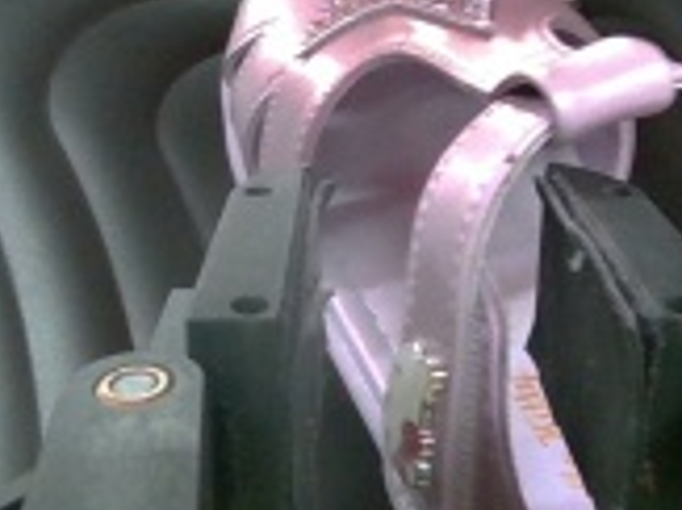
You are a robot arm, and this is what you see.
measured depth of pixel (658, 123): 8.2 inches
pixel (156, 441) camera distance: 2.7 inches
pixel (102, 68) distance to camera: 8.2 inches
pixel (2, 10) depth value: 8.6 inches
